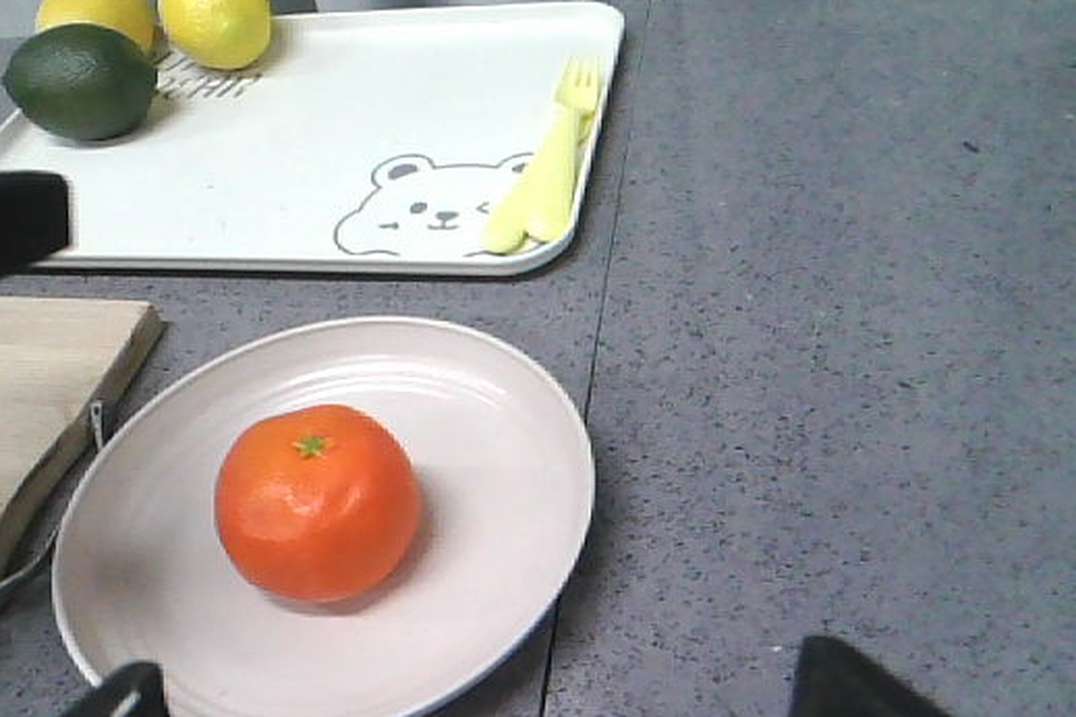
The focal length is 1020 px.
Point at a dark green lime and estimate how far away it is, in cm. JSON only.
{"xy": [79, 81], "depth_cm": 58.9}
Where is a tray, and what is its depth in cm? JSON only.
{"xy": [297, 160], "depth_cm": 58.4}
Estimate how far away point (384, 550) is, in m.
0.35
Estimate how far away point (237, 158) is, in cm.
59.6
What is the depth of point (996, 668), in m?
0.32
